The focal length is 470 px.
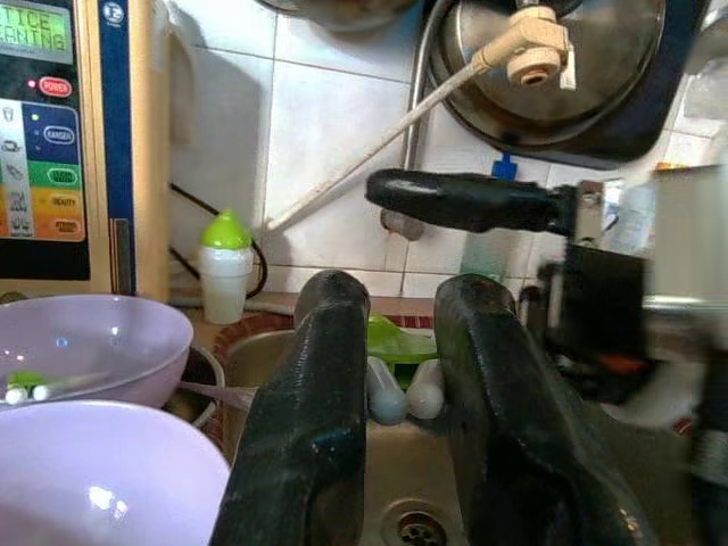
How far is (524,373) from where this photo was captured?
2.60 inches

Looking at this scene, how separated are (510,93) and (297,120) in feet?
0.801

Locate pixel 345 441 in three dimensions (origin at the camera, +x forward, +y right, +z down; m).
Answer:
(0.059, -0.003, 0.022)

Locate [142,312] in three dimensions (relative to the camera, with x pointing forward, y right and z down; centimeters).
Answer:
(34.1, -16.6, 3.1)

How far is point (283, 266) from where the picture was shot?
57.2 cm

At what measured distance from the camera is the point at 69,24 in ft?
1.025

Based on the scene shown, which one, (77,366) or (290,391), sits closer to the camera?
(290,391)

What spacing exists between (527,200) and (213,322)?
0.369 metres

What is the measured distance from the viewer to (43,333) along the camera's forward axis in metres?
0.312

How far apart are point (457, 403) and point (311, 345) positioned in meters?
0.027

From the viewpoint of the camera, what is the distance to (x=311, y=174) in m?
0.551

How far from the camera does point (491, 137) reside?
0.568 metres

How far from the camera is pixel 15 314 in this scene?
1.009 ft

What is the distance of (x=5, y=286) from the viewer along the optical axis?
34.7cm

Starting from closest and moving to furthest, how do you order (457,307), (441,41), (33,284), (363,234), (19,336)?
(457,307) < (19,336) < (33,284) < (441,41) < (363,234)

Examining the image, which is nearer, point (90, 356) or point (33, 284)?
point (90, 356)

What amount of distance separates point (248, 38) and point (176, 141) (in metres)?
0.136

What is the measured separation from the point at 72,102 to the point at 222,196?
210 millimetres

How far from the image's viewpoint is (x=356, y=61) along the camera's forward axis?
0.531 m

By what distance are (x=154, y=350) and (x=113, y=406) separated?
0.414 feet

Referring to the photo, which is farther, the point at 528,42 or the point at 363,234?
the point at 363,234

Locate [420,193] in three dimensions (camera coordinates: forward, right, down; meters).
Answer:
(0.185, 0.022, -0.031)

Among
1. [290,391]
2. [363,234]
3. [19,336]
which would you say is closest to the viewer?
[290,391]
